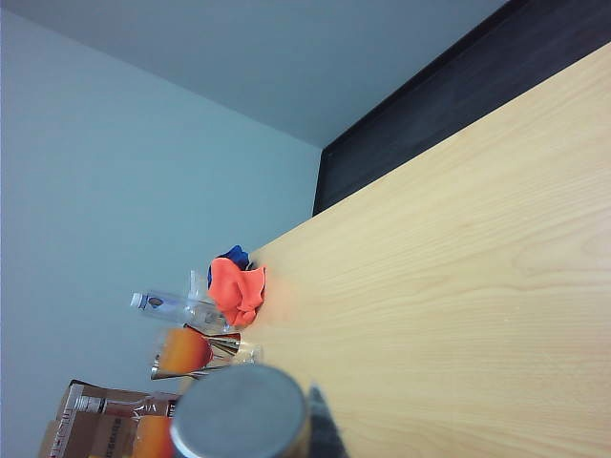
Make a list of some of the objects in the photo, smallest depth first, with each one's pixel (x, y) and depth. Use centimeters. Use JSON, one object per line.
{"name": "cardboard box", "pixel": [73, 433], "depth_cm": 93.9}
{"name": "orange cloth", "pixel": [238, 293], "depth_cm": 96.0}
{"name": "clear plastic bottle", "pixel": [158, 404], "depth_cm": 97.0}
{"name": "blue cloth", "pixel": [241, 258], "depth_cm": 103.2}
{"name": "clear plastic bottle", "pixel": [202, 315], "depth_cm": 105.0}

